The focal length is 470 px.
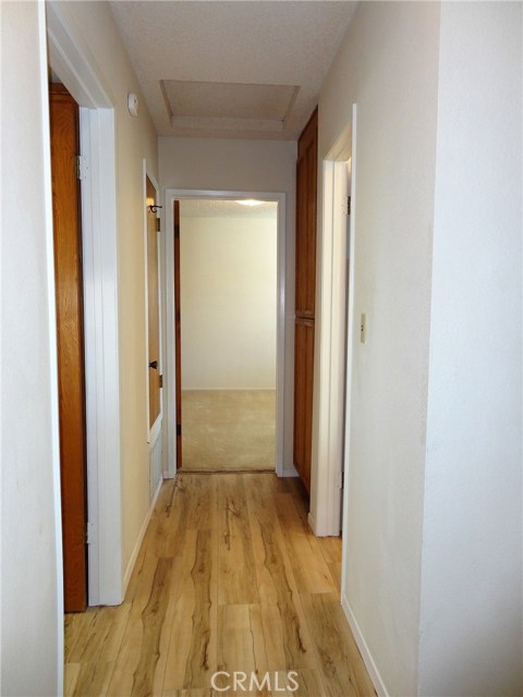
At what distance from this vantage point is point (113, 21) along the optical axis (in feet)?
6.30

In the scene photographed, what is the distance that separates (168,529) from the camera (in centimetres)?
268

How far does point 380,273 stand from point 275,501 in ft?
6.60

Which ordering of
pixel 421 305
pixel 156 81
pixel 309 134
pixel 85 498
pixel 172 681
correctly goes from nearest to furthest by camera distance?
pixel 421 305 → pixel 172 681 → pixel 85 498 → pixel 156 81 → pixel 309 134

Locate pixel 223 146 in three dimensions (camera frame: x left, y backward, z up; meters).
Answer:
(0.27, -3.34, 1.45)

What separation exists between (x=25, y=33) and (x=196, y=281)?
227 inches

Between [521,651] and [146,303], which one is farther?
[146,303]

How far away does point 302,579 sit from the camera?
2.21m

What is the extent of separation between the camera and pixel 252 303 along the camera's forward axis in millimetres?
6871

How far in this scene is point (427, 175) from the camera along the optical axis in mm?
1189

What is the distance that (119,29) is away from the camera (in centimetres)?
200

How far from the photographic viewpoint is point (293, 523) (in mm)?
2789

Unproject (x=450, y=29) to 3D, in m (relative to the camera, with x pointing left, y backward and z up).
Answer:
(-0.45, -1.11, 0.76)

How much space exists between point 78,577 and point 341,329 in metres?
1.66

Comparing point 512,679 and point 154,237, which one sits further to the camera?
point 154,237

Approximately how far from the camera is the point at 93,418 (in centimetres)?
192

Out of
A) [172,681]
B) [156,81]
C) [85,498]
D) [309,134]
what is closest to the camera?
[172,681]

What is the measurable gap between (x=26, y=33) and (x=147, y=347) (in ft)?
5.88

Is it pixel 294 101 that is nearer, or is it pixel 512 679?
pixel 512 679

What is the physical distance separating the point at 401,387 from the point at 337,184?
141cm

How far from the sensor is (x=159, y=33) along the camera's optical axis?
2029 millimetres

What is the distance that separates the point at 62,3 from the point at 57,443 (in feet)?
3.92

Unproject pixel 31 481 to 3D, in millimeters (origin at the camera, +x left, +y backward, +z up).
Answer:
(527, -1064, -305)
